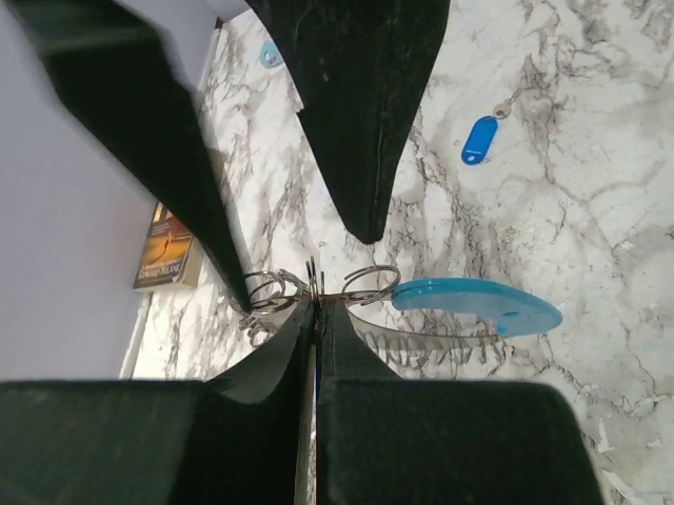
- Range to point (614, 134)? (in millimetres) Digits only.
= 312
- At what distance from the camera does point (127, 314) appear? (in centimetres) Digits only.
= 58.8
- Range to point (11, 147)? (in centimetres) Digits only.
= 49.0
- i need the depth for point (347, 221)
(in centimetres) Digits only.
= 15.1
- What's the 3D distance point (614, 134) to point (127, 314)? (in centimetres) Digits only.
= 60.9
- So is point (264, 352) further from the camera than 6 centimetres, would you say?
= Yes.
